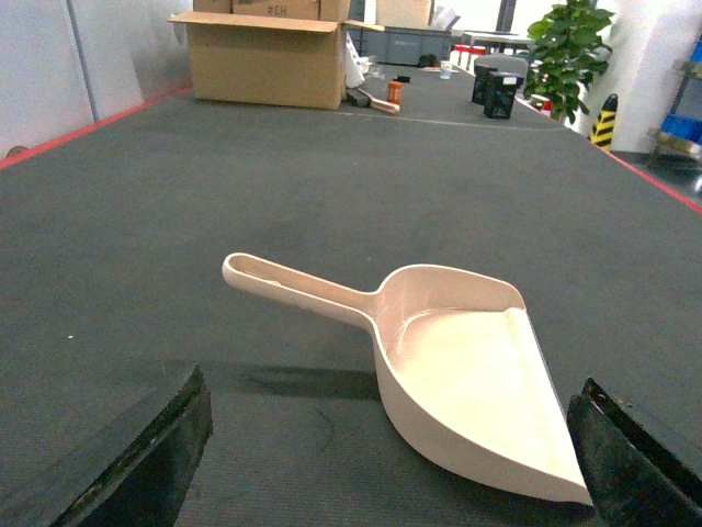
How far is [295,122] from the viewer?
130.0cm

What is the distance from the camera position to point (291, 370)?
395 mm

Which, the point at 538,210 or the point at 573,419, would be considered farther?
the point at 538,210

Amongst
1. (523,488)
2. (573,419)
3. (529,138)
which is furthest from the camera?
(529,138)

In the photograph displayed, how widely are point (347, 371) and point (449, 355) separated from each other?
0.10m

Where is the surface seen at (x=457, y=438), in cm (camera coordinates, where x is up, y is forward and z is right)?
(-10.5, 28.2, 6.2)

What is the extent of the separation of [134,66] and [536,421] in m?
1.36

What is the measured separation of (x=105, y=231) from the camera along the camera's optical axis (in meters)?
0.61

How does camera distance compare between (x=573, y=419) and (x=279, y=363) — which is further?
(x=279, y=363)

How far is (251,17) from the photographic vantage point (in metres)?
1.27

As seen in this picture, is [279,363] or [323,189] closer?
[279,363]

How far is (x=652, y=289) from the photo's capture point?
0.55m

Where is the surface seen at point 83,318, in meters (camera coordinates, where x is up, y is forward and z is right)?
(-0.045, 0.441, -0.278)

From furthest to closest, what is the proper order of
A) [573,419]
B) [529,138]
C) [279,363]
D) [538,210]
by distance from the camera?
1. [529,138]
2. [538,210]
3. [279,363]
4. [573,419]

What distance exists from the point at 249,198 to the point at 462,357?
0.49 m

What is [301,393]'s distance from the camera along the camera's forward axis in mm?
372

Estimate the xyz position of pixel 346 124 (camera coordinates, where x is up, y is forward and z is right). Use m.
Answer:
(0.439, 1.298, -0.044)

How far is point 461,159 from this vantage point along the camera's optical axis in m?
1.03

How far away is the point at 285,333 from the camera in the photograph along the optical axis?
0.44 m

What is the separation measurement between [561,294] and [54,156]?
96.1 cm

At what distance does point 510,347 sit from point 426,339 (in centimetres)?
8.2

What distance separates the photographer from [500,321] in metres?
0.46

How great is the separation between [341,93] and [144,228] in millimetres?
1066
